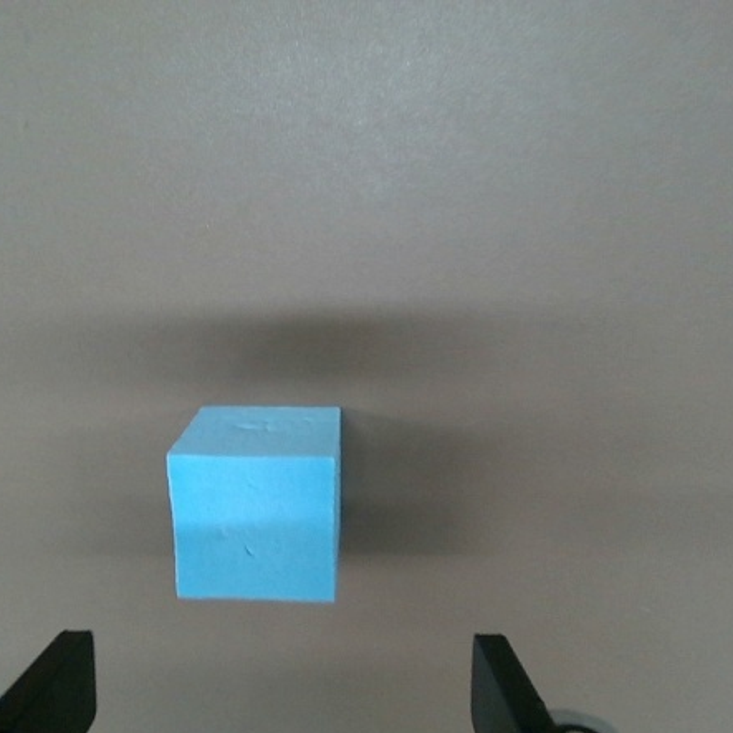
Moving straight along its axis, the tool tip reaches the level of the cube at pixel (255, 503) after 0.06 m.
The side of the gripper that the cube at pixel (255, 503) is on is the left.
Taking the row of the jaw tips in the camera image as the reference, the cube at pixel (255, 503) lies above it.
